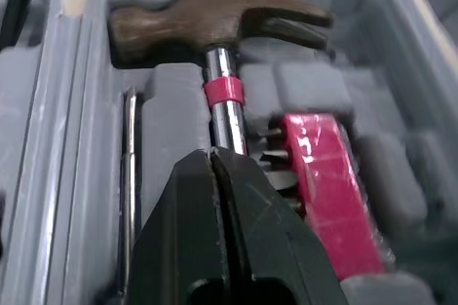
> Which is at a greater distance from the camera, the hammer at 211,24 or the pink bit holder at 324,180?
the hammer
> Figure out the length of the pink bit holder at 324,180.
around 44 mm
